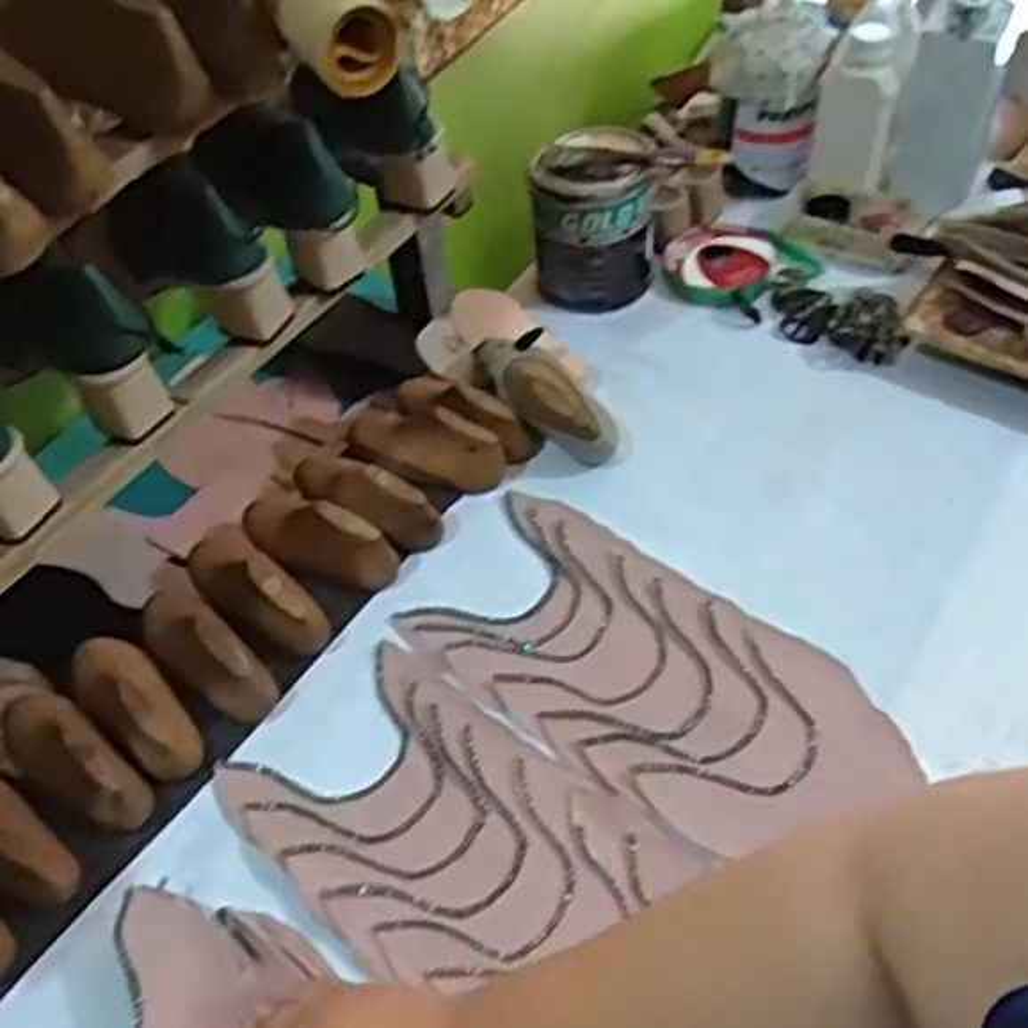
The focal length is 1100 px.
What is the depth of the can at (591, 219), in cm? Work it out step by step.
Edge pixels: (591, 127), (591, 312)
Physical size ≈ 16.6 cm
Apparent size = 312 − 127 = 185 px
Distance from the camera = focal length × physical size / apparent size = 1100 × 16.6 / 185 = 98.7 cm
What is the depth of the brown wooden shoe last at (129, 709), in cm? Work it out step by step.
Edge pixels: (78, 646), (198, 768)
Physical size ≈ 11.7 cm
Apparent size = √((198 − 78)² + (768 − 646)²) = 171 px
Distance from the camera = focal length × physical size / apparent size = 1100 × 11.7 / 171 = 75.3 cm
